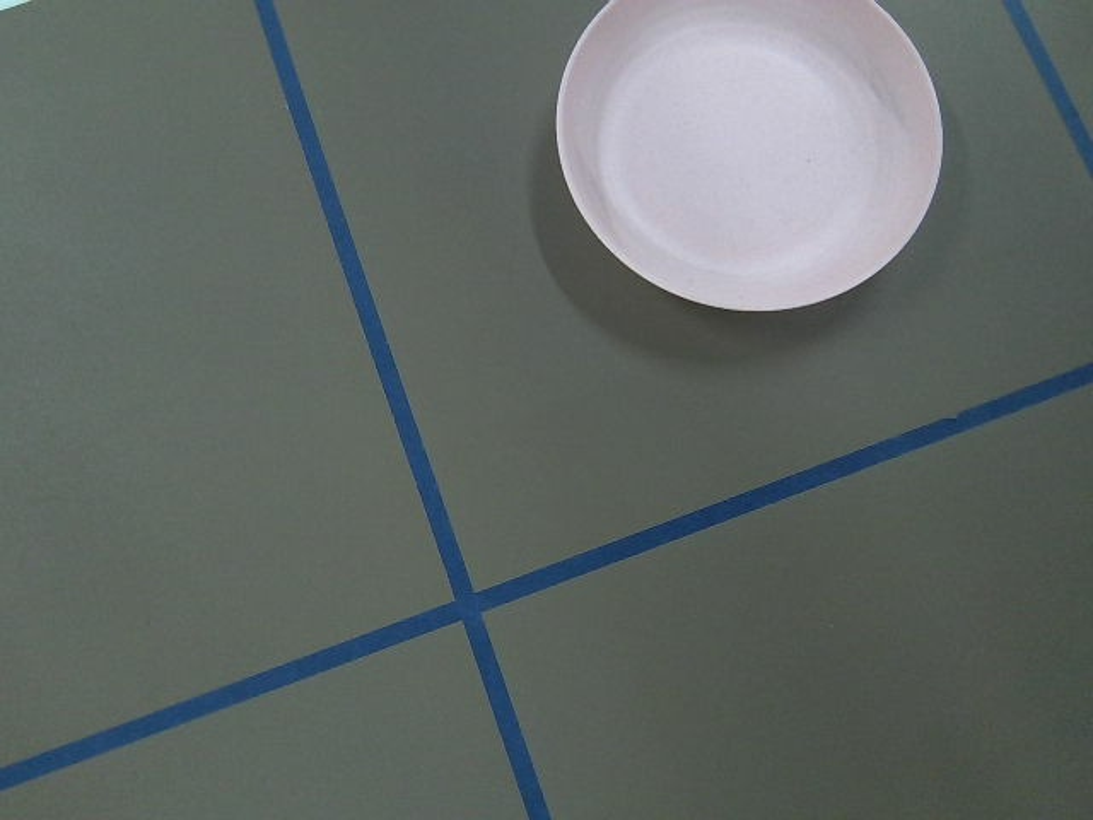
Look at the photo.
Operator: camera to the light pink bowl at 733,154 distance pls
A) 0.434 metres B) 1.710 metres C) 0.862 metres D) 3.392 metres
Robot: A
